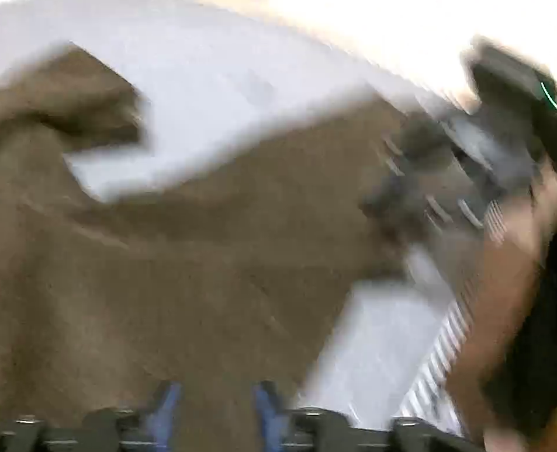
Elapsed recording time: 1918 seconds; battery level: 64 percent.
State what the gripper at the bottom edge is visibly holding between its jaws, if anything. Nothing clearly visible
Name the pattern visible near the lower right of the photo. Black and white stripes
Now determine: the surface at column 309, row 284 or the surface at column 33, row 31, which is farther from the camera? the surface at column 33, row 31
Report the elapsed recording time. The elapsed recording time is 1918 seconds.
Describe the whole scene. A brown cloth item, possibly a garment, is spread over a pale surface. A dark mechanical device is at the right, and gripper parts with blue pieces show along the bottom edge. The picture is quite blurry.
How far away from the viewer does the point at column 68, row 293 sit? 27.1 centimeters
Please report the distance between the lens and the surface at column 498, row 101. 33.3 centimeters
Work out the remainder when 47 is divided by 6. 5
